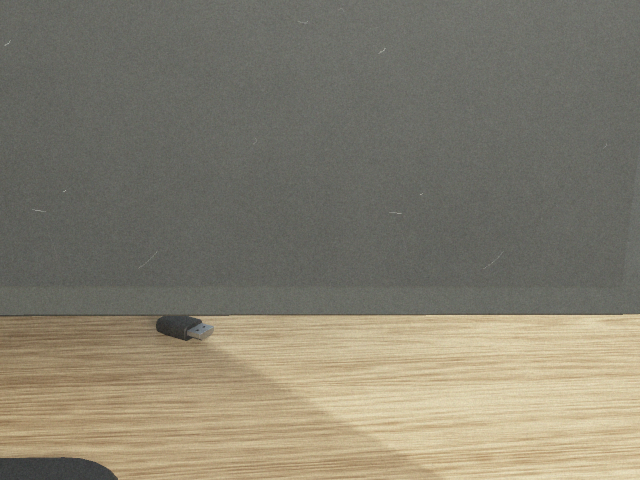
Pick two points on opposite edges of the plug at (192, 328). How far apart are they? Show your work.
True size ≈ 3.3 cm
Opposite edges: (156, 328), (213, 328)
Size in pixels = 213 - 156 = 57 px
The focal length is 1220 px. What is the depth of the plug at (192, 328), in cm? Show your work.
Depth = focal length × true size / size in pixels = 1220 × 3.3 / 57 = 70.6 cm
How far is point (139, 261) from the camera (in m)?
0.422
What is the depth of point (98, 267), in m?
0.421
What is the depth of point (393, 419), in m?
0.609
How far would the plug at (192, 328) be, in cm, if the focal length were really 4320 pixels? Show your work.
Depth = focal length × true size / size in pixels = 4320 × 3.3 / 57 = 250.1 cm
